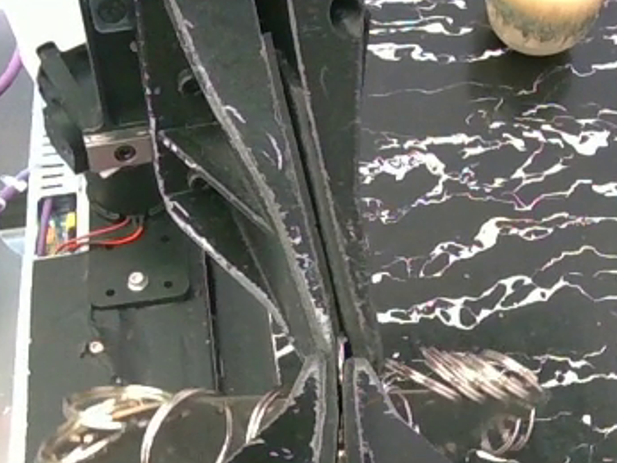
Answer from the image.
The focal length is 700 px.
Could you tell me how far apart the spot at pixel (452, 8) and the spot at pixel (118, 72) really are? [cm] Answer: 56.5 cm
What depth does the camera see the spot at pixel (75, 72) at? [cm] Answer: 42.2 cm
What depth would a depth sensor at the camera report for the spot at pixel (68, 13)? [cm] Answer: 42.3 cm
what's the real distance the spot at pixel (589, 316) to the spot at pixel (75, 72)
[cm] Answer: 37.7 cm
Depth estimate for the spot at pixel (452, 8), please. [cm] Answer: 69.7 cm
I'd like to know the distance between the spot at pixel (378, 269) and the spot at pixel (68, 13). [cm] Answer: 26.3 cm
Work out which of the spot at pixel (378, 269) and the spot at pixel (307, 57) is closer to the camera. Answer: the spot at pixel (307, 57)
